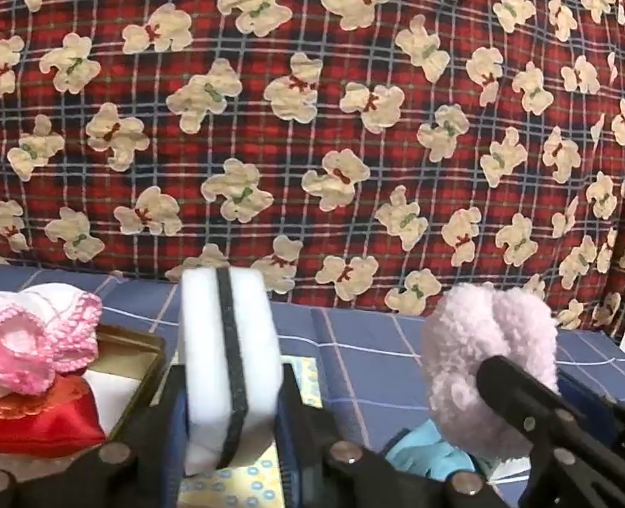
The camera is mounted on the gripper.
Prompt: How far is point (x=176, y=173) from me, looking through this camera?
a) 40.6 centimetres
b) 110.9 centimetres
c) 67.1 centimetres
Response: a)

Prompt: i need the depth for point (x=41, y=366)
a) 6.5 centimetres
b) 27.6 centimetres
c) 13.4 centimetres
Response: c)

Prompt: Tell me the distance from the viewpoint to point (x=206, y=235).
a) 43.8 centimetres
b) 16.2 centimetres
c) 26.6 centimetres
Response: a)

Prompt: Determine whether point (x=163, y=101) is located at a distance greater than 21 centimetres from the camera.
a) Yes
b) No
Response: a)

